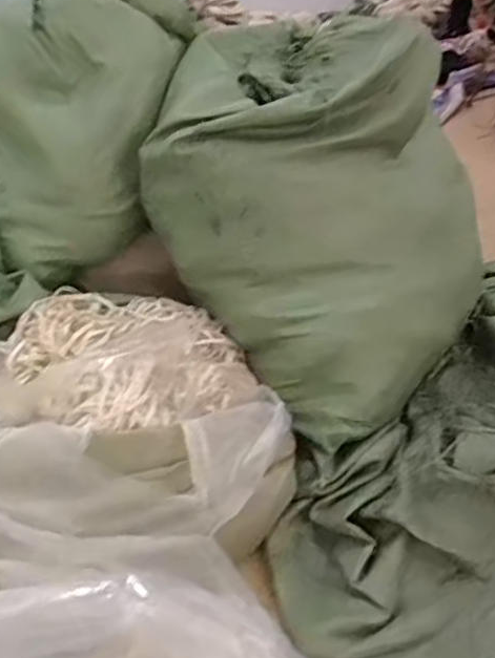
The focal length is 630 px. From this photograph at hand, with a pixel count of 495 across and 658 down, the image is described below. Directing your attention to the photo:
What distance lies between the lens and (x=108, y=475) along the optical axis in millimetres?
800

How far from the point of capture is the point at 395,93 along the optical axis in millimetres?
973

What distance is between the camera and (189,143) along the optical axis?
984mm

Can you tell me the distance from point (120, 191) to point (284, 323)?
41.2 centimetres

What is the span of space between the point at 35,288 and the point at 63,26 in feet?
1.54

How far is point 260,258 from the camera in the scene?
3.411 feet

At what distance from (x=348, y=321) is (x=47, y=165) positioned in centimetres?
60.7

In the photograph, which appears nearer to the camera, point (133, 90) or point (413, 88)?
point (413, 88)

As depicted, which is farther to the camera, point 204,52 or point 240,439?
point 204,52

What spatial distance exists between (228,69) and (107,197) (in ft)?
1.09

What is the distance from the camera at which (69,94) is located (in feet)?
3.67

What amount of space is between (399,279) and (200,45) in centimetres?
58.3

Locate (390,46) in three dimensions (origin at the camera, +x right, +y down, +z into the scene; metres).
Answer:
(0.233, -0.462, 0.970)

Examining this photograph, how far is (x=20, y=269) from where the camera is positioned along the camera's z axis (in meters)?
1.17

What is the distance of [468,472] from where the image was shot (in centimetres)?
90.9

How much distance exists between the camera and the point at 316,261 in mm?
1062

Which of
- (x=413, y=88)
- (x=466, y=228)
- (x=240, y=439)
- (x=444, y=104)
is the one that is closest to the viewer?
(x=240, y=439)

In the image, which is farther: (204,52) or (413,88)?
(204,52)

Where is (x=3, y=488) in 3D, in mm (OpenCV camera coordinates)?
(-298, 192, 813)

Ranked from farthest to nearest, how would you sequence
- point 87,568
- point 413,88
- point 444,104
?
point 444,104 > point 413,88 > point 87,568

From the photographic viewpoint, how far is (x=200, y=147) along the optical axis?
38.81 inches

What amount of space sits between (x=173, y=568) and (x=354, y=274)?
52.7cm

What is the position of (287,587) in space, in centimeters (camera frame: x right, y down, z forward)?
(5.7, 35.2, 90.5)
